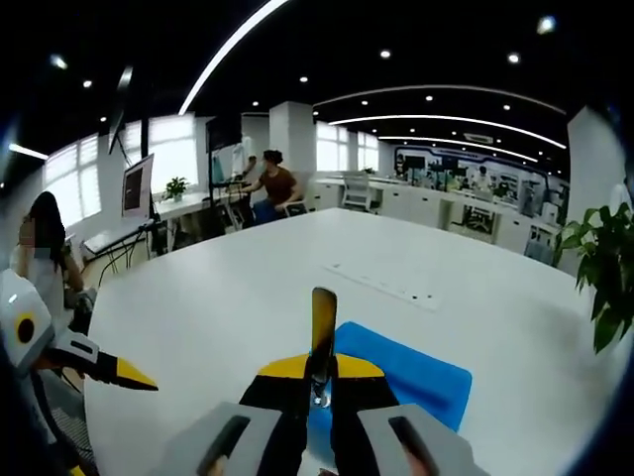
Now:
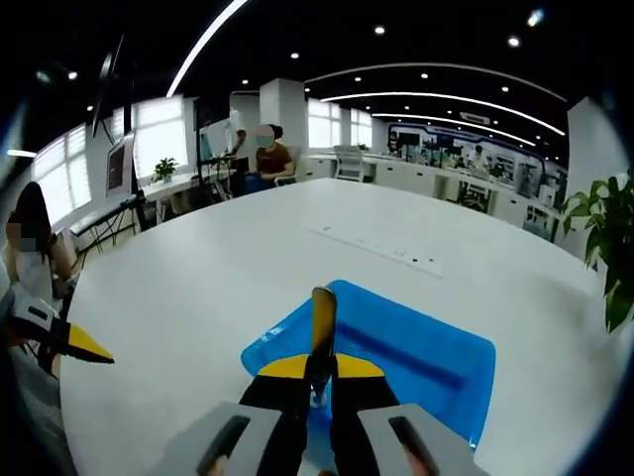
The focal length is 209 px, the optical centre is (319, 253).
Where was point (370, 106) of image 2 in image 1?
[377, 129]
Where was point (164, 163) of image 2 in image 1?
[175, 182]
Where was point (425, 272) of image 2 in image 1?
[424, 308]
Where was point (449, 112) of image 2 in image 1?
[453, 133]
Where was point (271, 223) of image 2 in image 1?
[284, 257]
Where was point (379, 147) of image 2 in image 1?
[386, 170]
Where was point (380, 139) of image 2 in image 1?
[387, 162]
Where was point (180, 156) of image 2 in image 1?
[191, 175]
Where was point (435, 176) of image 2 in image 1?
[440, 200]
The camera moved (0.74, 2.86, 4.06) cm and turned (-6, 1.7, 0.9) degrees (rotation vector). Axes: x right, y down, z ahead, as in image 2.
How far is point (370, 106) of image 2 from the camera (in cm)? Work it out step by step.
In image 1: (377, 129)
Lens distortion: too large to triangulate
Depth by eye ≈ 448.2 cm
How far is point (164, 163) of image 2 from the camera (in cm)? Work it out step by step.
In image 1: (175, 182)
Lens distortion: too large to triangulate
Depth by eye ≈ 219.9 cm
